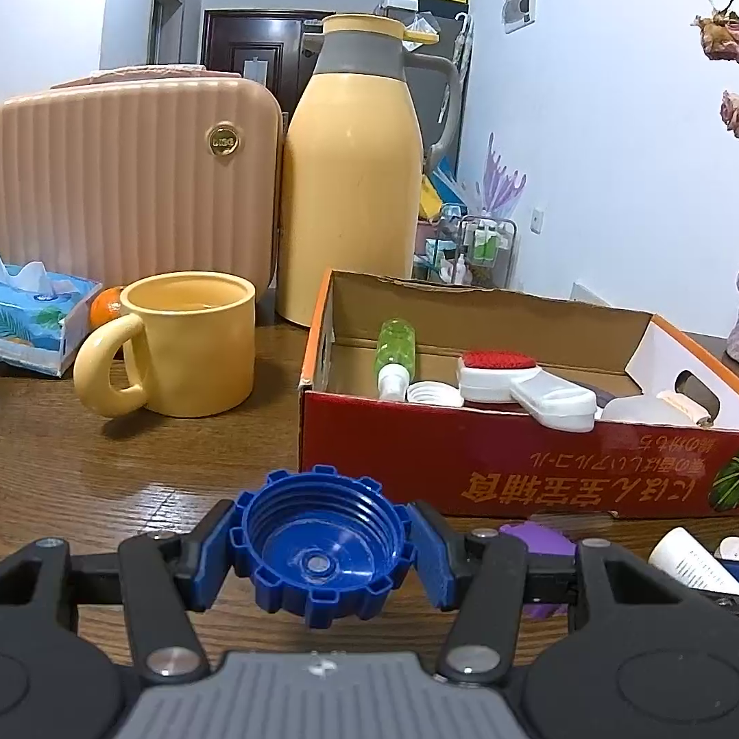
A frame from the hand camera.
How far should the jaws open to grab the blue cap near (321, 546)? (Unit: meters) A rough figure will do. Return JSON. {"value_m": 0.05}
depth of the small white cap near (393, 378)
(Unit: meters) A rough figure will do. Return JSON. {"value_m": 0.36}
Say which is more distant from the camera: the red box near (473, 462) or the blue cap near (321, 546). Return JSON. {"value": "red box"}
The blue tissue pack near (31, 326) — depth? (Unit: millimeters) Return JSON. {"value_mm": 348}
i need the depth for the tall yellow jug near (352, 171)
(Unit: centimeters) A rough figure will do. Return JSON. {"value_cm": 43}
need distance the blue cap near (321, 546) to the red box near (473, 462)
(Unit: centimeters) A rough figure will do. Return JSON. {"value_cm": 13}
